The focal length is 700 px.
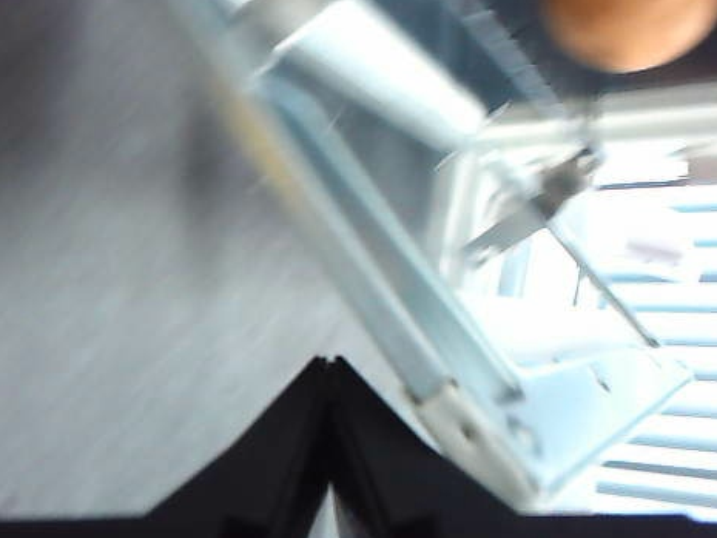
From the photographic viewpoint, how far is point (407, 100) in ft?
1.069

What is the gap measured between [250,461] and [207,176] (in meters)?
0.170

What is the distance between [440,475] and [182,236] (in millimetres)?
168

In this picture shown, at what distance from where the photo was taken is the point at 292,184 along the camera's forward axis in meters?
0.147

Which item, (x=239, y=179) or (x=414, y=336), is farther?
(x=239, y=179)

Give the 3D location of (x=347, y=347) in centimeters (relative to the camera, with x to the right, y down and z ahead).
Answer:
(-0.5, 3.8, 33.6)

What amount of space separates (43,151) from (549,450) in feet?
0.494

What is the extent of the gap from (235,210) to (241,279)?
26 mm

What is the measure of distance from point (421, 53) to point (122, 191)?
166 millimetres

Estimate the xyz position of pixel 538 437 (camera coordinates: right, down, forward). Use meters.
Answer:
(0.041, 0.038, 0.164)

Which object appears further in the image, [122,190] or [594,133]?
[594,133]

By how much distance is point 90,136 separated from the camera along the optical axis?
20.1cm

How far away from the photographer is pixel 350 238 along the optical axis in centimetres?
15.0

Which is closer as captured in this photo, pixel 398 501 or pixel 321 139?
pixel 398 501

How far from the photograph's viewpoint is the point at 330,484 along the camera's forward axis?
117 mm

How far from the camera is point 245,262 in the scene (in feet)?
0.875

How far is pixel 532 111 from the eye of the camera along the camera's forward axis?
35.9cm

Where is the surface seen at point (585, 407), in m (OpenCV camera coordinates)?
(0.061, 0.038, 0.195)

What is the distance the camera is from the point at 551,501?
0.495 ft

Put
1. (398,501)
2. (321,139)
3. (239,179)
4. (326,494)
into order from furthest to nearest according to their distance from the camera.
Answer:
(239,179)
(321,139)
(326,494)
(398,501)

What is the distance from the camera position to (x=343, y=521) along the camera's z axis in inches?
4.30

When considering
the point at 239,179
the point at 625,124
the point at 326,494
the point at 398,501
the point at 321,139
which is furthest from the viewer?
the point at 625,124

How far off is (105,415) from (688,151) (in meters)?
0.302
